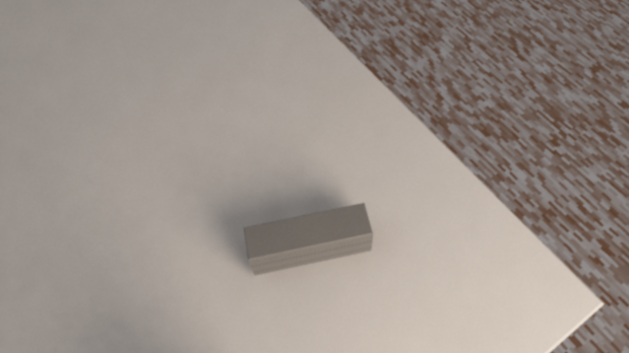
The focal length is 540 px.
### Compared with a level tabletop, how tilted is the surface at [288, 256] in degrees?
88°.

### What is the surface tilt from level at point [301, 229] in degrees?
0°.

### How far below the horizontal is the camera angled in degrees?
61°.

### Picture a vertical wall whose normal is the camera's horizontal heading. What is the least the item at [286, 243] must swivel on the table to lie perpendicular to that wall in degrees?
84°.

